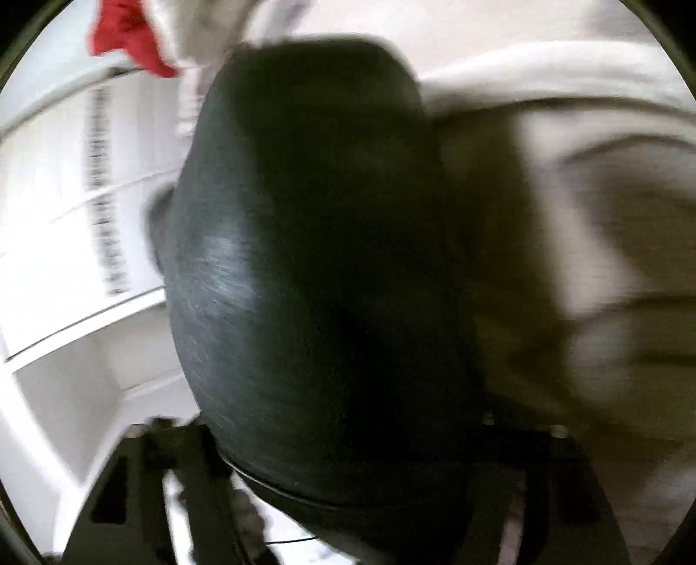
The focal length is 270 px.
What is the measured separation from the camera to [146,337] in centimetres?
244.0

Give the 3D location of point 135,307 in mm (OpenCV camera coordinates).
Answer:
(-1413, 81, 1407)

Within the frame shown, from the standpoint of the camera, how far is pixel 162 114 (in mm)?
1052

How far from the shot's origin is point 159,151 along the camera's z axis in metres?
1.155

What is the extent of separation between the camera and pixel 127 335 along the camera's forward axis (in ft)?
7.517

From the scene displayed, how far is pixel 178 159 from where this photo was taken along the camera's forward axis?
1.244 m

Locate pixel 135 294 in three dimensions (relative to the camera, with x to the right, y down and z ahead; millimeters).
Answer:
(-1399, -6, 1385)

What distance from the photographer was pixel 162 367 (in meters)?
2.632

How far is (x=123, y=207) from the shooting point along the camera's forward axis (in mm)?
1203

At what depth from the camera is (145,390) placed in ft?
8.125

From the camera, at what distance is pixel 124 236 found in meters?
1.261
